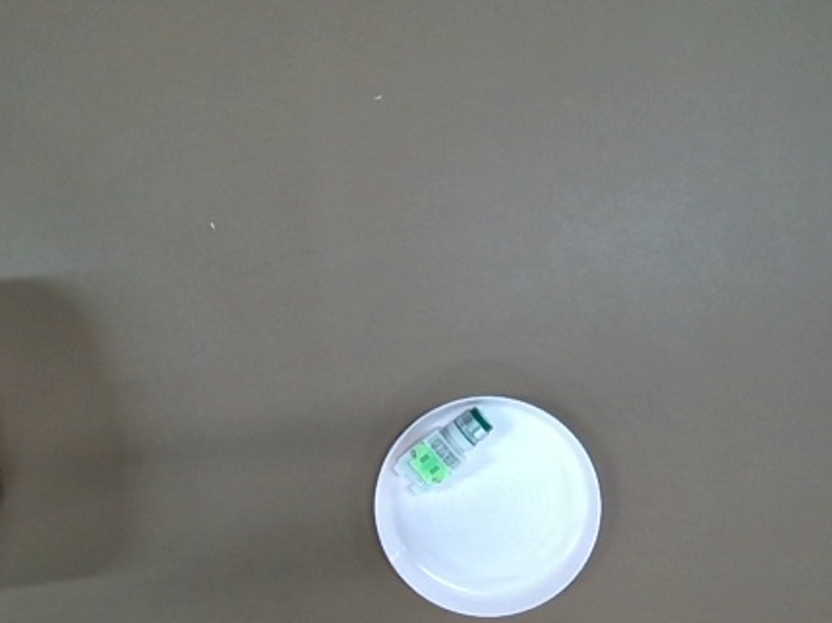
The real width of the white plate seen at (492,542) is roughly 184mm.
